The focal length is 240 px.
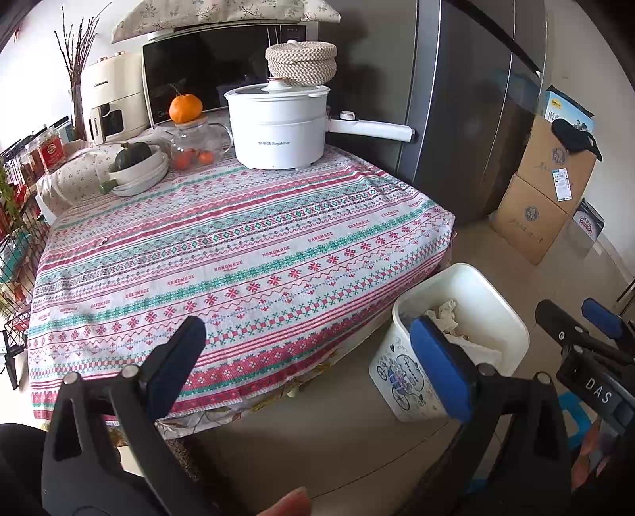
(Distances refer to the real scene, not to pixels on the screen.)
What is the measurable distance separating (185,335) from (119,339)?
23.6cm

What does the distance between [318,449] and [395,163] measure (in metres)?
0.717

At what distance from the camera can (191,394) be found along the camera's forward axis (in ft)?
0.654

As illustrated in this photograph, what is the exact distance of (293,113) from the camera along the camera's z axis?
0.410m

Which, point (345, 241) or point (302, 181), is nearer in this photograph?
point (345, 241)

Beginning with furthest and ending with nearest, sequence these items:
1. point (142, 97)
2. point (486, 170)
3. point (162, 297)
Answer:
1. point (486, 170)
2. point (142, 97)
3. point (162, 297)

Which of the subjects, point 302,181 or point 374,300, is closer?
point 374,300

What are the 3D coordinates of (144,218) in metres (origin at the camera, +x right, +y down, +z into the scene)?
(-0.314, -0.061, 0.395)

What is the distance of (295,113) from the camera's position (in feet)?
1.350

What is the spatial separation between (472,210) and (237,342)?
100.6cm

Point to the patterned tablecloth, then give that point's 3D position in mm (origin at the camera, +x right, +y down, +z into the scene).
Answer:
[238, 254], at (-97, 6, 336)

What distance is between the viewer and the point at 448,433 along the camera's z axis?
0.370 m

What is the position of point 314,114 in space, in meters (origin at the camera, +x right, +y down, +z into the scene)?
(0.014, -0.271, 0.436)

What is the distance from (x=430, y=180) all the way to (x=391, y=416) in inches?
23.61

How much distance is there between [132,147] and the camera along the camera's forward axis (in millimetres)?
430

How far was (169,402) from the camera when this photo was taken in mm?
67

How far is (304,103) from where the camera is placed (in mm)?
402

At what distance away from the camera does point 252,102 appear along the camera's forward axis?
1.275 ft
